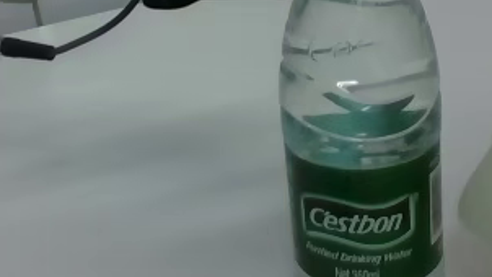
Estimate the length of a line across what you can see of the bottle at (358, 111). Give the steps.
Real span ≈ 5.7 cm
Edge pixels: (283, 116), (441, 106)
Apparent span = √((441 - 283)² + (116 - 106)²) = 158 px
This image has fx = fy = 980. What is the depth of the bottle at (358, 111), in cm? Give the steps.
Depth = focal length × real span / apparent span = 980 × 5.7 / 158 = 35.4 cm
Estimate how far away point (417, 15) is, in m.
0.35
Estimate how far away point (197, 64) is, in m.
0.66
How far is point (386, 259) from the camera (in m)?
0.36
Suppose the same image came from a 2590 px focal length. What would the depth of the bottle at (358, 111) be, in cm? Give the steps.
Depth = focal length × real span / apparent span = 2590 × 5.7 / 158 = 93.4 cm
